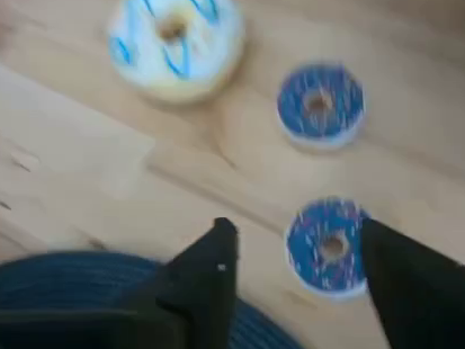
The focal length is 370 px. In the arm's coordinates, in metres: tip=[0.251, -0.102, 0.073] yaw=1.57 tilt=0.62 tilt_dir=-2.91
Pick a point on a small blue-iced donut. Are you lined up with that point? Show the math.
Small blue-iced donut: pixel (323, 245)
Going straight down, the gripper lands at: (312, 243)
Error right in the image ≈ 0.006 m
Error up in the image ≈ -0.001 m
Image right, in the arm's axes = (cos(yaw), sin(yaw)) = (cos(1.57), sin(1.57)) = (0.001, 1.000)
Image up, in the arm's axes = (-sin(yaw), cos(yaw)) = (-1.000, 0.001)
Move = error right × image right + error up × image up = 0.006 × (0.001, 1.000) + (-0.001) × (-1.000, 0.001) = (0.001, 0.006) m
Goal = tip + move = (0.251, -0.102) + (0.001, 0.006) = (0.252, -0.096) m
Length of the move = √(0.001² + 0.006²) = 0.006 m
Lined up (within 0.02 m)? 0.006 < 0.02, so yes
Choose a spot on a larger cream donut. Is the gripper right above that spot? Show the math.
Larger cream donut: pixel (176, 33)
Going straight down, the gripper lands at: (312, 243)
Error right in the image ≈ -0.072 m
Error up in the image ≈ 0.117 m
Image right, in the arm's axes = (cos(yaw), sin(yaw)) = (cos(1.57), sin(1.57)) = (0.001, 1.000)
Image up, in the arm's axes = (-sin(yaw), cos(yaw)) = (-1.000, 0.001)
Move = error right × image right + error up × image up = -0.072 × (0.001, 1.000) + 0.117 × (-1.000, 0.001) = (-0.117, -0.072) m
Goal = tip + move = (0.251, -0.102) + (-0.117, -0.072) = (0.134, -0.174) m
Length of the move = √((-0.117)² + (-0.072)²) = 0.137 m
Lined up (within 0.02 m)? 0.137 ≥ 0.02, so no
